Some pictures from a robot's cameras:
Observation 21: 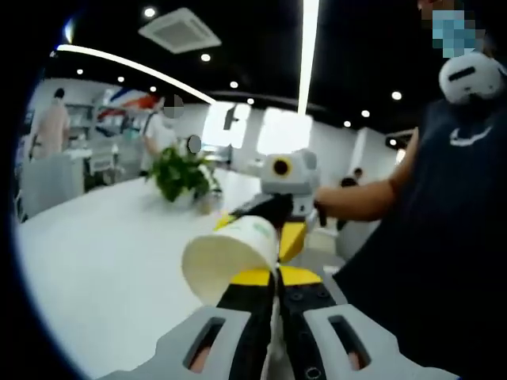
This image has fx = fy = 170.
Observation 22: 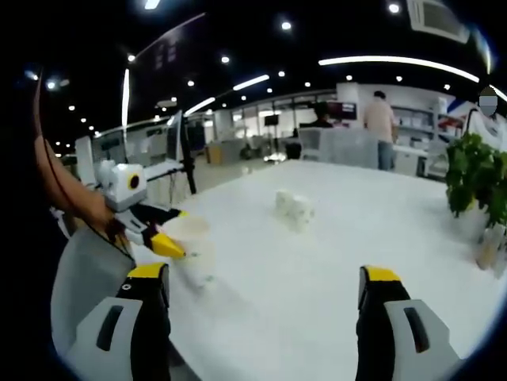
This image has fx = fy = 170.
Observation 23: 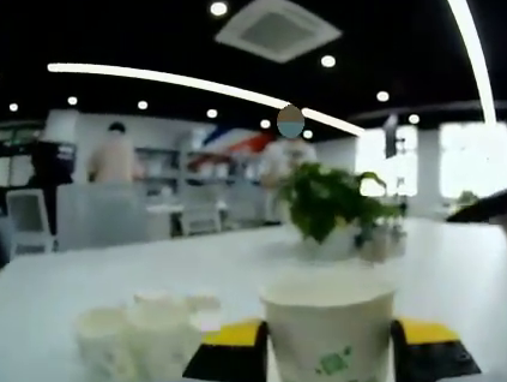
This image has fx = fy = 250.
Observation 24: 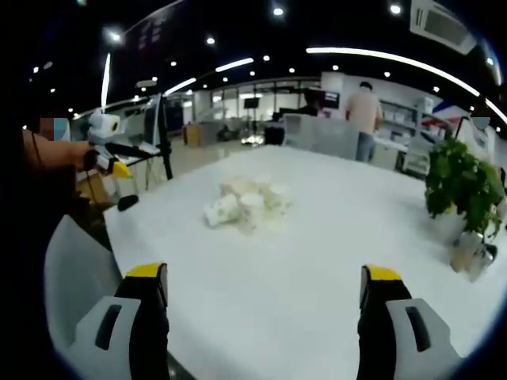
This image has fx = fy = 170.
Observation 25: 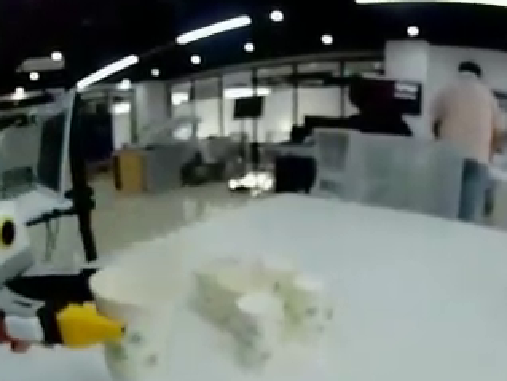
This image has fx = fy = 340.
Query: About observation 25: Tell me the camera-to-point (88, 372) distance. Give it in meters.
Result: 0.34
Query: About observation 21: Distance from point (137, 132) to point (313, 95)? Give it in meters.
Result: 4.98
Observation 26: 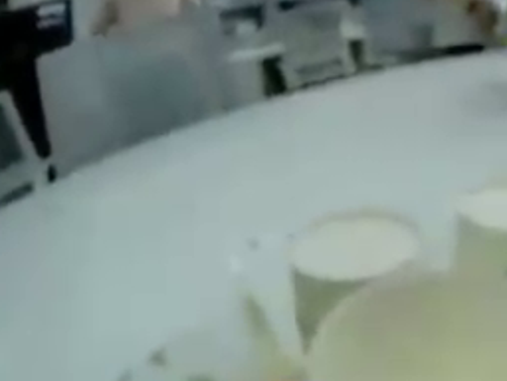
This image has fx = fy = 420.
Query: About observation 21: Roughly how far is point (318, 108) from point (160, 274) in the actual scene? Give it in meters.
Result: 5.06
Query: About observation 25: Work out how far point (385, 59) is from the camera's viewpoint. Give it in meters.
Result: 4.86
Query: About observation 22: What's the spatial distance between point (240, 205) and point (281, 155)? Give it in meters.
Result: 4.95
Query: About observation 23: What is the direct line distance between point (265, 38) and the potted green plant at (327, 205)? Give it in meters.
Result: 2.24
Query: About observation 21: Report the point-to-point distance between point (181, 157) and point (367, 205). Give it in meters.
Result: 0.81
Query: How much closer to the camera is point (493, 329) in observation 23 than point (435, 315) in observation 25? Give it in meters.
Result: 0.24
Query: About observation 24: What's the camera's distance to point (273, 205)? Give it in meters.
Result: 0.40
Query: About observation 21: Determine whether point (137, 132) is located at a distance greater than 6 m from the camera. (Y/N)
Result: N
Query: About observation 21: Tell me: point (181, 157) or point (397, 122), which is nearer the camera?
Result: point (181, 157)
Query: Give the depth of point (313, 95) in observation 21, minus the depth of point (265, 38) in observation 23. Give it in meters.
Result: 1.50
